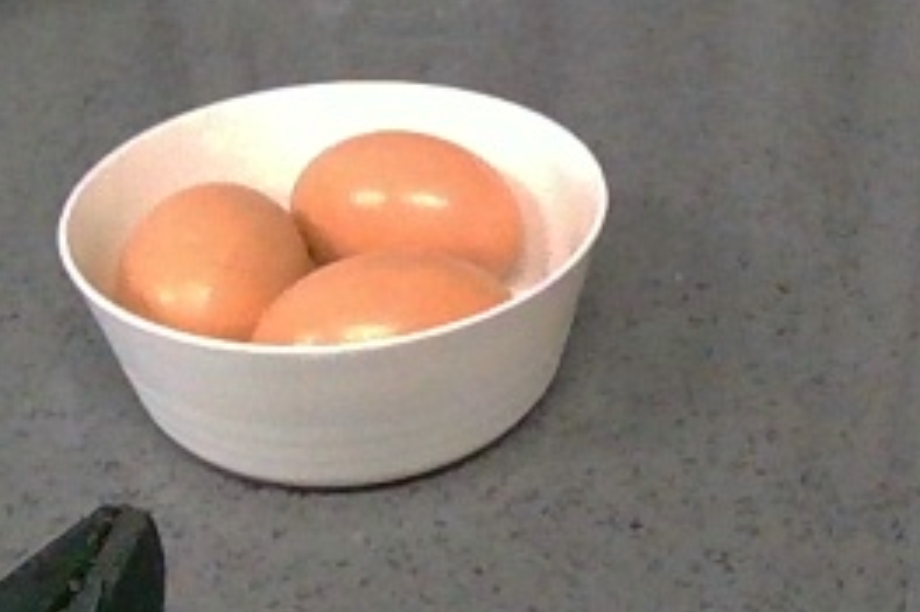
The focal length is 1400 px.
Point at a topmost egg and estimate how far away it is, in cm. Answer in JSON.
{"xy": [407, 201], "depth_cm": 32.9}
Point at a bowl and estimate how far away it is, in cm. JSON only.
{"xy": [327, 400], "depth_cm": 27.0}
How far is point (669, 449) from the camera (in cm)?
30.8
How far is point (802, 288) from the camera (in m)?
0.366
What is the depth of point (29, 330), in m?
0.346
